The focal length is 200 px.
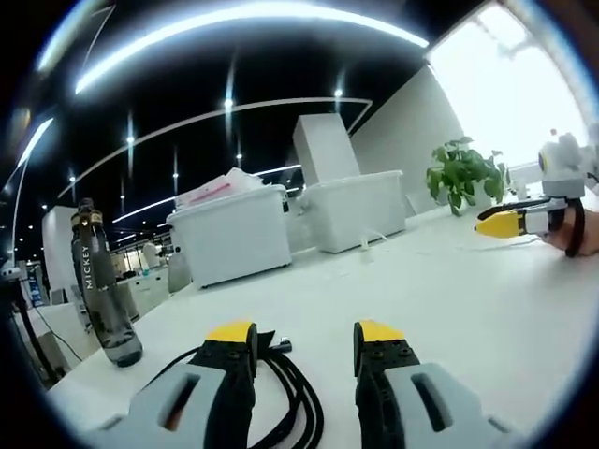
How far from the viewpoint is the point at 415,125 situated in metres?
2.40

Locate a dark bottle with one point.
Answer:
(101, 288)

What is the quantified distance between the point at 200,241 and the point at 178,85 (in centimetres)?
248.2

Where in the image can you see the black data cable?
(292, 398)

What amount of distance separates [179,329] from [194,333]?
5.0 centimetres

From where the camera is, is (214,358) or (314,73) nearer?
(214,358)

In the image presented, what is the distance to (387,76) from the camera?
7.331 ft

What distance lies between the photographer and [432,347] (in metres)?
0.12

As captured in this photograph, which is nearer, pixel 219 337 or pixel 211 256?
pixel 219 337

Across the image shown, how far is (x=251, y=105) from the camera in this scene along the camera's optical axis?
2391 millimetres

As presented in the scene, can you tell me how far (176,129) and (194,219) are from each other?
303.5 cm

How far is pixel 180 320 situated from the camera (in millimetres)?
320

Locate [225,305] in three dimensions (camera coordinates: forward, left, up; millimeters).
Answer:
(385, 178, -171)

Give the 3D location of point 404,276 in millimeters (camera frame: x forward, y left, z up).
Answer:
(297, -167, -82)

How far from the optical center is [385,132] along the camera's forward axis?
124.24 inches

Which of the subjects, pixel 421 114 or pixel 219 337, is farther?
pixel 421 114

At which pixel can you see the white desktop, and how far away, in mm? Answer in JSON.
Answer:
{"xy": [440, 290], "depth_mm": 203}

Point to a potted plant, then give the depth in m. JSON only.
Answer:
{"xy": [460, 173], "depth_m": 0.578}

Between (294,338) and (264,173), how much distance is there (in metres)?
5.29

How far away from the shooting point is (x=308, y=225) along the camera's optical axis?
807 mm

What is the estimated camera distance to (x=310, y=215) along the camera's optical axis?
74.9 cm
